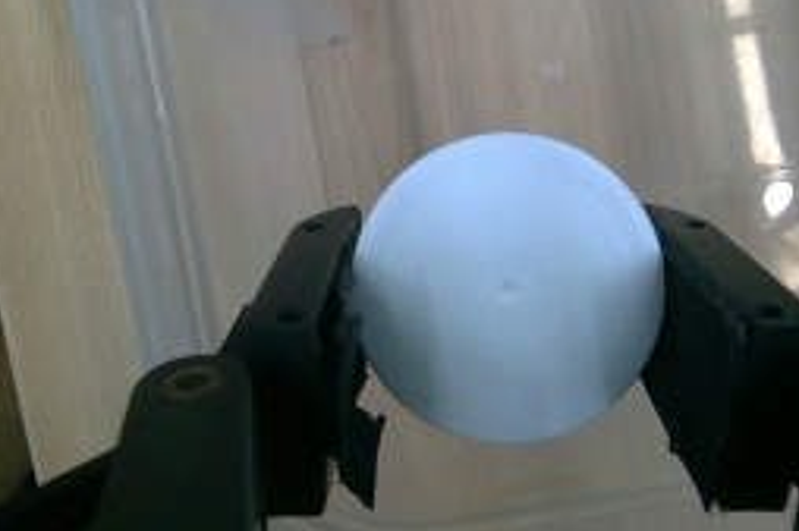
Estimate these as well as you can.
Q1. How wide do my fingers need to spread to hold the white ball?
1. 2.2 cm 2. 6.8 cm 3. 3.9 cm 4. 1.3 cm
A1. 3. 3.9 cm

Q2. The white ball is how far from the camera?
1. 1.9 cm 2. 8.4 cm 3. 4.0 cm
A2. 2. 8.4 cm

